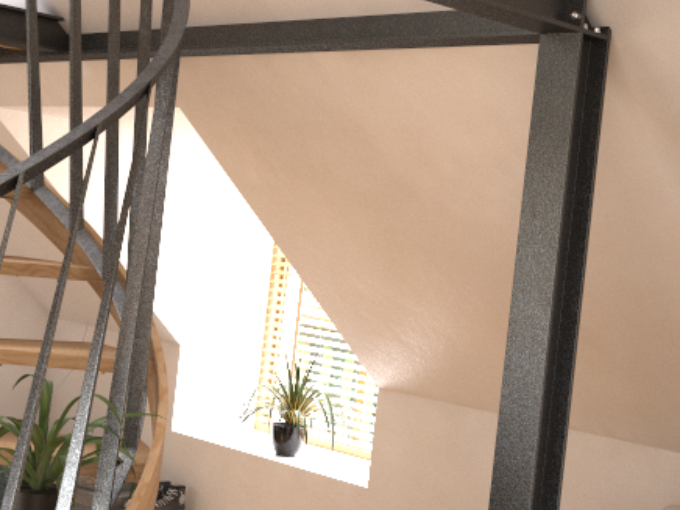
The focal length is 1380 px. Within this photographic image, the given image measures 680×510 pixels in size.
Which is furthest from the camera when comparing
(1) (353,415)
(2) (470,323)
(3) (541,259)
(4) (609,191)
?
(1) (353,415)

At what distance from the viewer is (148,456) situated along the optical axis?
346 cm

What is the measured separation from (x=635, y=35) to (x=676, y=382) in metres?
1.64

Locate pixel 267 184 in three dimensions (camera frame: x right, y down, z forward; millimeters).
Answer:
(-293, -282, 5536)

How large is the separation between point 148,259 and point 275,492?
11.5 ft

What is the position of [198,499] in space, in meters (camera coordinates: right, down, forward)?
(-0.74, 1.28, 7.24)

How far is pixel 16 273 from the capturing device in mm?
3979

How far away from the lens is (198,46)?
190 inches

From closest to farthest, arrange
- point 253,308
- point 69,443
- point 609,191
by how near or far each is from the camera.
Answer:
point 69,443 → point 609,191 → point 253,308

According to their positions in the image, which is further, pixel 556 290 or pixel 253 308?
pixel 253 308

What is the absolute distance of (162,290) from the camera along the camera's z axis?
732cm

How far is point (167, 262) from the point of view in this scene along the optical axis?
7.33m

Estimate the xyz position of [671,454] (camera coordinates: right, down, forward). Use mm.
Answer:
(1245, 753, 5373)

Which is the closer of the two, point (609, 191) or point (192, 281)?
point (609, 191)

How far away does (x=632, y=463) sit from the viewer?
18.0 ft

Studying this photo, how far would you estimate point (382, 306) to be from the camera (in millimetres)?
5782

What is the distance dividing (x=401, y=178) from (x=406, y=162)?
0.34 ft

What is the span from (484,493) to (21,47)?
269 centimetres

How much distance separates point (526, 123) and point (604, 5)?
0.64 meters

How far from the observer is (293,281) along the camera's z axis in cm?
771

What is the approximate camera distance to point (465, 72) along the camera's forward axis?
169 inches

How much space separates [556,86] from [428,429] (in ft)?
9.01

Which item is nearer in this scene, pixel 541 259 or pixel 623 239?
pixel 541 259
